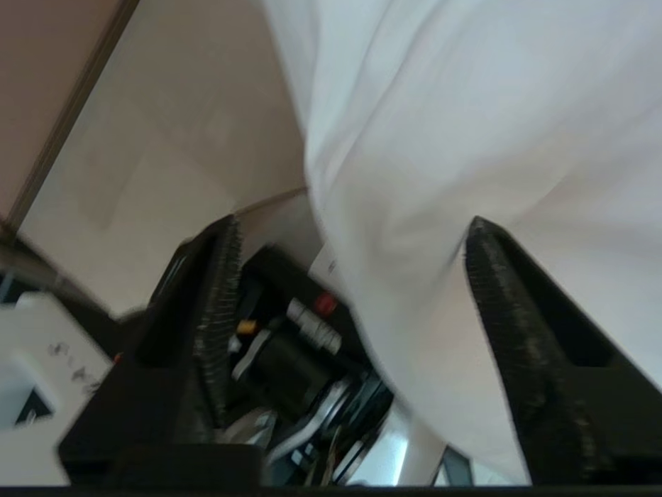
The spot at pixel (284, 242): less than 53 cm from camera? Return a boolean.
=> false
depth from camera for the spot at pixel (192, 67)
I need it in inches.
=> 42.4 in
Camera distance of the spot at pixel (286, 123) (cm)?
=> 96.6 cm
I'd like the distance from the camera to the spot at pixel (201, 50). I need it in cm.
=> 106.0 cm
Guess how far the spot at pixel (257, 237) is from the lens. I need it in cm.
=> 68.4 cm
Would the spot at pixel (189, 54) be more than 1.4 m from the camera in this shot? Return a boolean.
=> false
